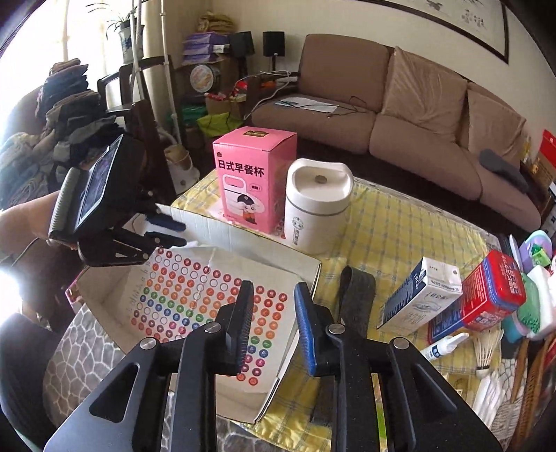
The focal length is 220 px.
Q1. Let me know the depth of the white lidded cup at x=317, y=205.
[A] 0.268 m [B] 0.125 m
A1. A

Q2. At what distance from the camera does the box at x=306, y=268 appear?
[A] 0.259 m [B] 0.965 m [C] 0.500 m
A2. A

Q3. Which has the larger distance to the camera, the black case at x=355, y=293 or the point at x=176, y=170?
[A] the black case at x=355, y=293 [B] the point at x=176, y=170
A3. B

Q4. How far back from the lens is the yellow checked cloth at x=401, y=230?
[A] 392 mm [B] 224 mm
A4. A

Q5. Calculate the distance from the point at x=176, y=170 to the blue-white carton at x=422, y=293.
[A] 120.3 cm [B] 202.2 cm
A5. A

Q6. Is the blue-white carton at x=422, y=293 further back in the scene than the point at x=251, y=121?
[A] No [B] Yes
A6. A

